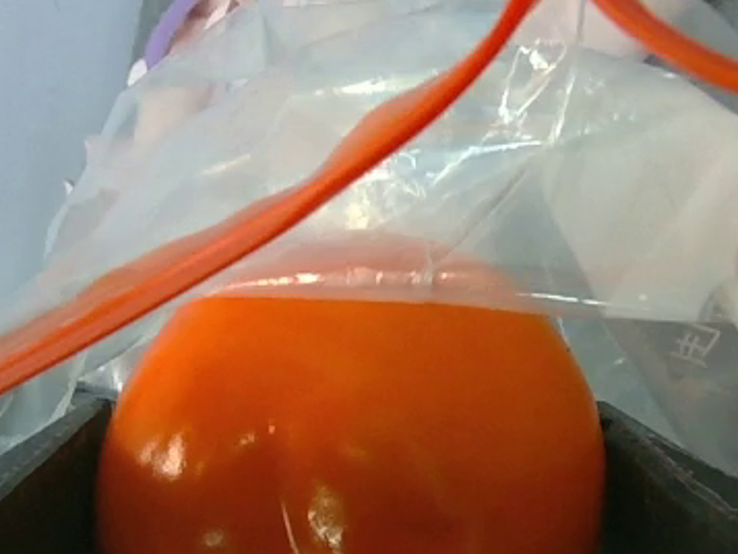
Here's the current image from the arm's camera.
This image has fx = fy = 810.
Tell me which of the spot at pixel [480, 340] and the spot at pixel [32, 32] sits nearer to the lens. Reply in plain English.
Of the two, the spot at pixel [480, 340] and the spot at pixel [32, 32], the one nearest the camera is the spot at pixel [480, 340].
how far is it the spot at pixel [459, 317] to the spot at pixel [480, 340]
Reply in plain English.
distance from the spot at pixel [459, 317] to the spot at pixel [480, 340] is roughly 0.4 centimeters
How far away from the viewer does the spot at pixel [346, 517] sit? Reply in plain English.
The depth of the spot at pixel [346, 517] is 10.0 centimeters.
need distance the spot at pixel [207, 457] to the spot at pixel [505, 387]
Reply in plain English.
Between the spot at pixel [207, 457] and the spot at pixel [505, 387], the distance is 4.1 centimeters.
